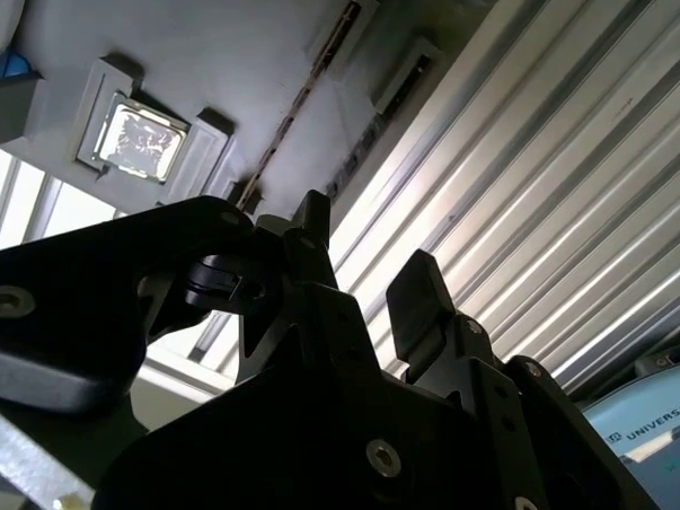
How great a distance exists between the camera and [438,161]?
0.780 ft

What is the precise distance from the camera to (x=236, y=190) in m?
0.237

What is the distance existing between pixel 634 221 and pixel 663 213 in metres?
0.016

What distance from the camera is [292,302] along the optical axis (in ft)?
0.314

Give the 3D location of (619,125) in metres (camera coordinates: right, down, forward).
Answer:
(0.144, -0.067, 0.227)

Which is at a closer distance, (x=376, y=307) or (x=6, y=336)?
(x=6, y=336)

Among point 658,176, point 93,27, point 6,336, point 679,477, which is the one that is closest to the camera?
point 6,336

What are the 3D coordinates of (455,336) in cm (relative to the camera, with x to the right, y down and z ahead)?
(3.0, 2.1, 11.5)

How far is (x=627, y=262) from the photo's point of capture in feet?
0.875

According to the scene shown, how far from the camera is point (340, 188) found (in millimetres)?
239

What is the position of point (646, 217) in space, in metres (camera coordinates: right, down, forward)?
(0.176, -0.022, 0.252)

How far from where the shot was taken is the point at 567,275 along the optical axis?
0.894ft

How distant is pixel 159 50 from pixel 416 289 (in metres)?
0.162

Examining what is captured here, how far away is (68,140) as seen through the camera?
21.6cm

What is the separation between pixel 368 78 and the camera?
0.692ft

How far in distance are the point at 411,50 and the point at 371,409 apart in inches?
7.18

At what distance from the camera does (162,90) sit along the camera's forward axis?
21.3cm

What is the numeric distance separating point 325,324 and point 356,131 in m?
0.159

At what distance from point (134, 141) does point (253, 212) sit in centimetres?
6.7

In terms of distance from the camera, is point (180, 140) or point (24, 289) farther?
point (180, 140)

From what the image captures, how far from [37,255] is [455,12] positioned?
193 mm

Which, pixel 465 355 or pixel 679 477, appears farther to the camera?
pixel 679 477

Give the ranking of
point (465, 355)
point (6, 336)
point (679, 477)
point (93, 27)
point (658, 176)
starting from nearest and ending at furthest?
point (6, 336) < point (465, 355) < point (93, 27) < point (658, 176) < point (679, 477)
